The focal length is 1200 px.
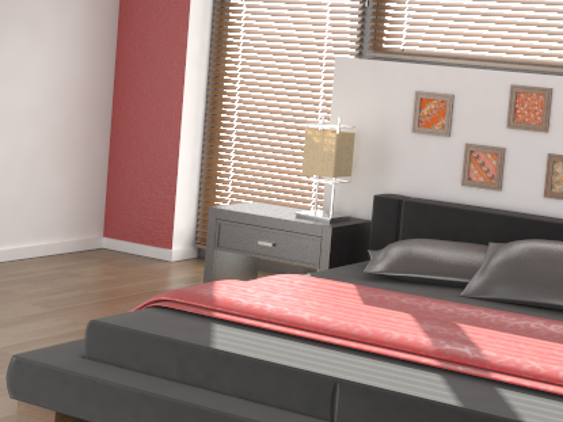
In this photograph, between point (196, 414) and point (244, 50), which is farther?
point (244, 50)

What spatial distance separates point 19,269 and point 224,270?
1.05 m

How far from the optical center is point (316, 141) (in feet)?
18.7

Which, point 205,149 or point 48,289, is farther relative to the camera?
point 205,149

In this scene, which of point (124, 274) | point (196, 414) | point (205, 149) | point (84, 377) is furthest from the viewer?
point (205, 149)

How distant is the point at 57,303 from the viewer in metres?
5.47

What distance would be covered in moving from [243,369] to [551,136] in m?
2.39

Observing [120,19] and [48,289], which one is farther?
[120,19]

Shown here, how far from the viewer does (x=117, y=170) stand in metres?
6.90

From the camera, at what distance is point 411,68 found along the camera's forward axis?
573 cm

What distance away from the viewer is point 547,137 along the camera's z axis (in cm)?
538

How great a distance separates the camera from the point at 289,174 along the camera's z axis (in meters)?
6.47

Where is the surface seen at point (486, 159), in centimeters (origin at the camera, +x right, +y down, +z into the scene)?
(95, -24, 555)

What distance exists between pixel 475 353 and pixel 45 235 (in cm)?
355

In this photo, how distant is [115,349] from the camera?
3.80 metres

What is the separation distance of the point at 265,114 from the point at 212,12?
674 mm

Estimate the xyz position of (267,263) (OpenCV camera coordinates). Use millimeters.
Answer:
(-71, 288, 6630)

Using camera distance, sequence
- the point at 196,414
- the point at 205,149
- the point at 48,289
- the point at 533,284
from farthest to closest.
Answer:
the point at 205,149 > the point at 48,289 > the point at 533,284 > the point at 196,414

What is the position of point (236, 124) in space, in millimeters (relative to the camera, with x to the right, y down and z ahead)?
(-246, -482, 6666)

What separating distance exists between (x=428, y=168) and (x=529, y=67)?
2.26 ft

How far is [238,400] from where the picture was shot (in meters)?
3.52

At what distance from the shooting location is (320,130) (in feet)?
19.2

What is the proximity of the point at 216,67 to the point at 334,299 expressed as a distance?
2.76 meters
